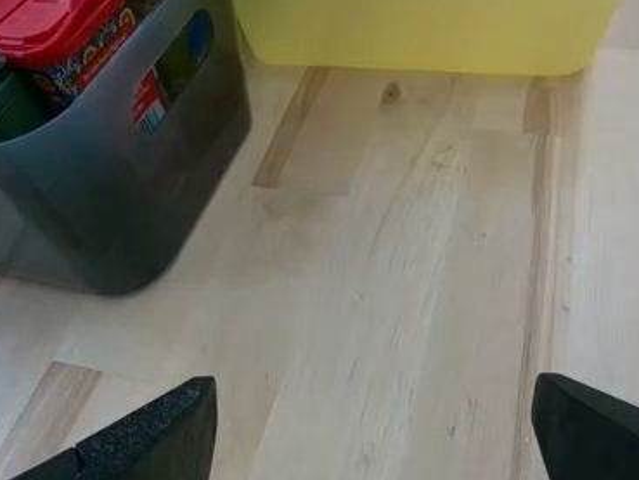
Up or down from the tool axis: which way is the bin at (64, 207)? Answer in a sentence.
In the gripper's own frame, pointing straight at the bin at (64, 207) requires the gripper to move up.
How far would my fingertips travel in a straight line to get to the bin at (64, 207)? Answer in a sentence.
The gap from the gripper tips to the bin at (64, 207) is around 12.7 cm.
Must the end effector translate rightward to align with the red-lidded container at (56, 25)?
no
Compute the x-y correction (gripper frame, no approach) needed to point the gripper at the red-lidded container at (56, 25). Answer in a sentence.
In the gripper frame, pointing the fingers straight at the red-lidded container at (56, 25) calls for a shift of 9.3 cm to the left and 7.7 cm up.
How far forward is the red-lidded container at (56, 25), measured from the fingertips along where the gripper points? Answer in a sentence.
Along the gripper's pointing direction, the red-lidded container at (56, 25) lies ahead of the fingertips by 9.3 cm.
